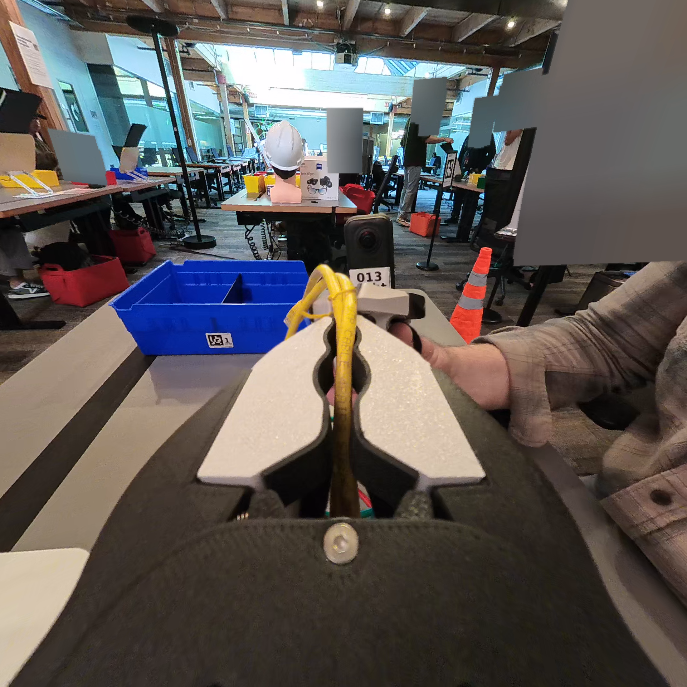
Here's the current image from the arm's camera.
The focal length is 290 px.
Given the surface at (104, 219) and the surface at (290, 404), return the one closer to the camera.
Going with the surface at (290, 404).
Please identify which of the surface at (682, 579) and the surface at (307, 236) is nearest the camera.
Should be the surface at (682, 579).
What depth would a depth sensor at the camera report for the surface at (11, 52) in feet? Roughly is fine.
Maybe 9 ft.
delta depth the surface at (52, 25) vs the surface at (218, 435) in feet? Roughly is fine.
Approximately 15 ft.
